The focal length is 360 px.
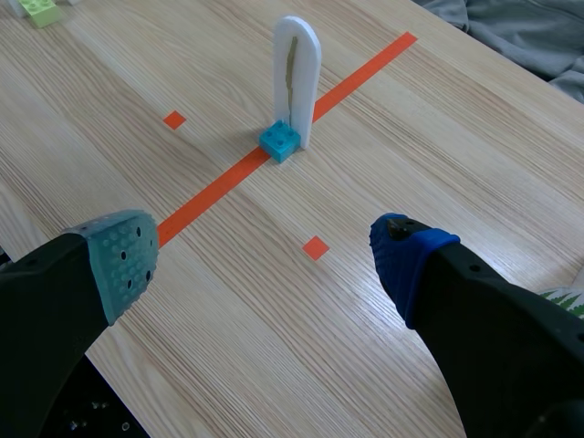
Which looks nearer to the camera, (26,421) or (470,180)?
(26,421)

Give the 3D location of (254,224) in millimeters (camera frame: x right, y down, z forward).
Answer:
(-43, 7, 357)

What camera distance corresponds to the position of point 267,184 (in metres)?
0.377

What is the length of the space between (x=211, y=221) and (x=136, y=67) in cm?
23.4

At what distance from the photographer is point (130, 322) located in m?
0.310

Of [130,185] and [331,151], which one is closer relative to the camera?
[130,185]

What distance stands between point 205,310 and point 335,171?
7.70 inches

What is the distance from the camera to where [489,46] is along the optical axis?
633mm

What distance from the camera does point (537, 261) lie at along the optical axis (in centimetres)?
36.1

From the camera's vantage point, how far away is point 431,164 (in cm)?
40.3

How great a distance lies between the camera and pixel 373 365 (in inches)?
12.16

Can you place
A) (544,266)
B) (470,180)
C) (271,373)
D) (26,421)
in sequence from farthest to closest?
(470,180) → (544,266) → (271,373) → (26,421)

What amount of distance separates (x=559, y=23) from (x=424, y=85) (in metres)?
0.369

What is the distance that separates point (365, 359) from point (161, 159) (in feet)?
0.937

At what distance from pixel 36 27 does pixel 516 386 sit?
60.4cm

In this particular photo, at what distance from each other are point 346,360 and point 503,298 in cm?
26.0

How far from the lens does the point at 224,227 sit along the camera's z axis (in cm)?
35.3

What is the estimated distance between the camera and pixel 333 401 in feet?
0.968

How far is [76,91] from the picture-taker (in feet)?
1.353

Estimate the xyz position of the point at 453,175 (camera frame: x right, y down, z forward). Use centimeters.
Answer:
(17.6, -4.7, 39.8)

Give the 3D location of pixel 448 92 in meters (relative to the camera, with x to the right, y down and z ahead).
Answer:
(0.193, -0.159, 0.451)

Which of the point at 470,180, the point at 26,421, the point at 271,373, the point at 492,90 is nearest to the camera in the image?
the point at 26,421
